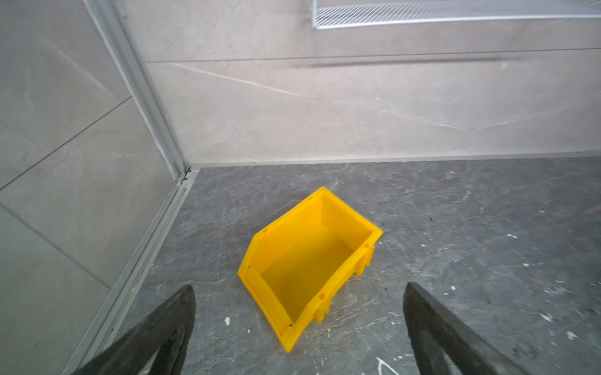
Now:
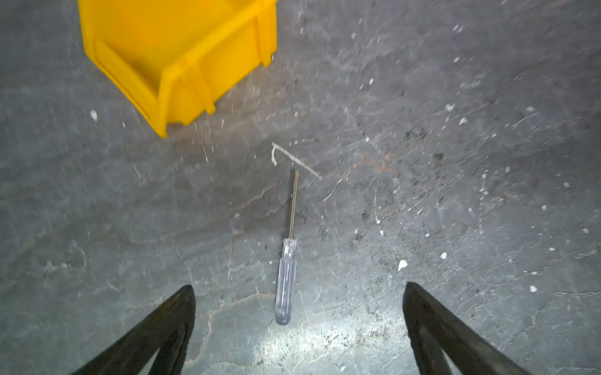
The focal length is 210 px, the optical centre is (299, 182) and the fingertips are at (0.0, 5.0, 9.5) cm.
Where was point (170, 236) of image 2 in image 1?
out of view
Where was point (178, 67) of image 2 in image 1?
[318, 299]
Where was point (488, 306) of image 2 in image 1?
out of view
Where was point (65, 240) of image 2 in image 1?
out of view
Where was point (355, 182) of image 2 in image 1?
out of view
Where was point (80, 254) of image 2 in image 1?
out of view
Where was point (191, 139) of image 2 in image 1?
[303, 350]
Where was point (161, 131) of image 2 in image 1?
[289, 349]
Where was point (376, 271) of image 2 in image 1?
out of view
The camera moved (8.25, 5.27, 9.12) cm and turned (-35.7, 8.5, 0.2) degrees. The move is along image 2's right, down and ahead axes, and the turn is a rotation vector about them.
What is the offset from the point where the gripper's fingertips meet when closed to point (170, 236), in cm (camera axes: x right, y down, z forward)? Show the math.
Same point in image 1: out of view, so can't triangulate
Estimated depth ≈ 21.9 cm
Right of the camera ≈ -13.4 cm
Down from the camera ≈ 5.3 cm
From the fingertips = (right, down, depth) - fingertips = (-13.4, 5.3, 21.9) - (0.0, 5.0, 9.5) = (-13.4, 0.3, 12.4) cm
Would closing now pinch that exact spot? no
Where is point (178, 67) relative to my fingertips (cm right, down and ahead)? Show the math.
Same point in image 1: (318, 299)
Lens distortion: small
Corrected for the turn = (318, 299) rotated by (35.7, -8.5, -0.2) degrees = (286, 158)
Parallax in x = 286 - 178 = 108 px
Pixels from centre = 286 - 299 = -13 px
Depth = (focal length × move right - pixels from centre × move ahead) / parallax = (210 × 8.25 - (-13) × 9.12) / 108 = (1732.5 - (-118.56)) / 108 = 1851.06 / 108 = 17.1 cm
Right of the camera ≈ -9.9 cm
Down from the camera ≈ -8.8 cm
From the fingertips = (right, down, depth) - fingertips = (-9.9, -8.8, 17.1) - (0.0, 5.0, 9.5) = (-9.9, -13.8, 7.6) cm
Would closing now pinch that exact spot? no
